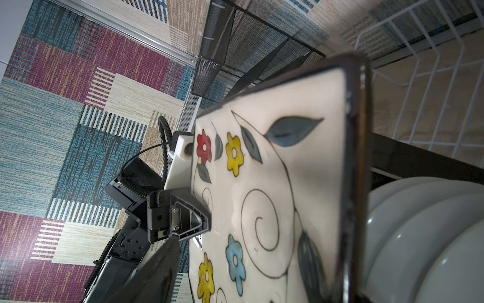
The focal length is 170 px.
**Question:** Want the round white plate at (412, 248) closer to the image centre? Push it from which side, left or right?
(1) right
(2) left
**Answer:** 1

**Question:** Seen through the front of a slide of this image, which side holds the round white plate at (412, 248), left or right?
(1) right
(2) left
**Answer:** 1

